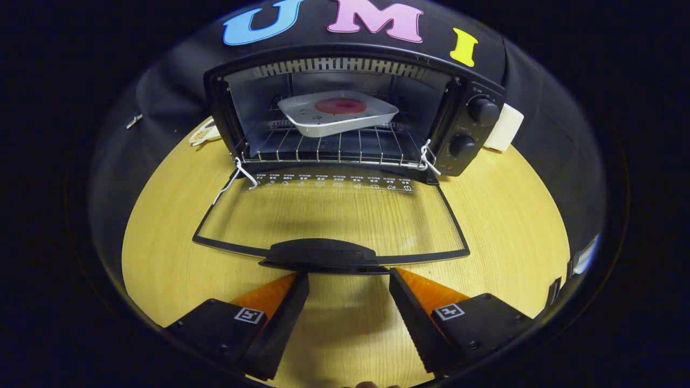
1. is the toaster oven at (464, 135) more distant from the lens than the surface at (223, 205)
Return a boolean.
False
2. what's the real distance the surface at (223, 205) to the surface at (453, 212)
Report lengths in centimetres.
31.4 centimetres
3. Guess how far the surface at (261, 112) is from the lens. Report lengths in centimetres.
21.1 centimetres
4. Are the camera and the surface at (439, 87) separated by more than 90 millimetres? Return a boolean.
True
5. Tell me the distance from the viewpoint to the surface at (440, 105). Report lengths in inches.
5.7 inches
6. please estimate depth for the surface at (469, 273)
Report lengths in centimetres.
15.3 centimetres
